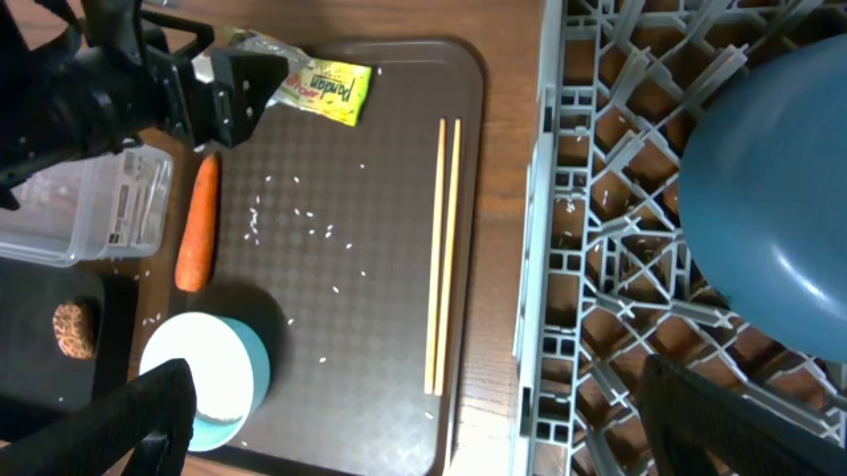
The gap between the jaw tips and the carrot is about 38.6 centimeters.
